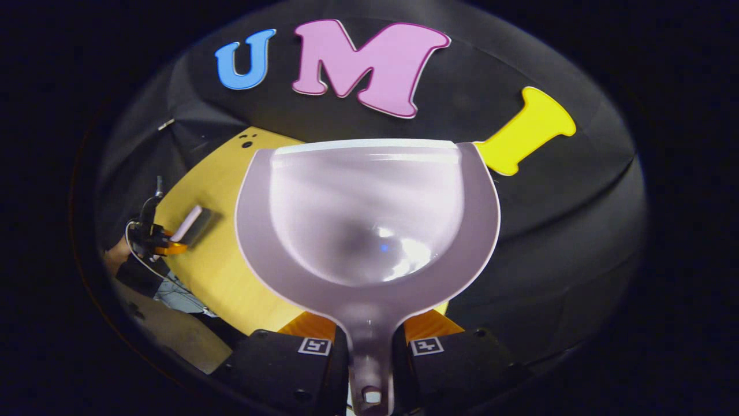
<question>checking depth order, the dustpan at (369,219) or the spot at pixel (427,127) nearer the camera?
A. the spot at pixel (427,127)
B. the dustpan at (369,219)</question>
<answer>B</answer>
<question>checking depth order, the spot at pixel (396,203) or the spot at pixel (510,161) nearer the camera?
A. the spot at pixel (396,203)
B. the spot at pixel (510,161)</question>
<answer>A</answer>
<question>checking depth order, the spot at pixel (261,199) or the spot at pixel (418,120) nearer the camera?
A. the spot at pixel (418,120)
B. the spot at pixel (261,199)</question>
<answer>B</answer>
<question>checking depth order, the spot at pixel (326,178) or the spot at pixel (295,342) nearer the camera?
A. the spot at pixel (295,342)
B. the spot at pixel (326,178)</question>
<answer>A</answer>
<question>I'm wondering how far the dustpan at (369,219) is from the spot at pixel (418,120).
A. 37.1 centimeters
B. 19.2 centimeters</question>
<answer>A</answer>
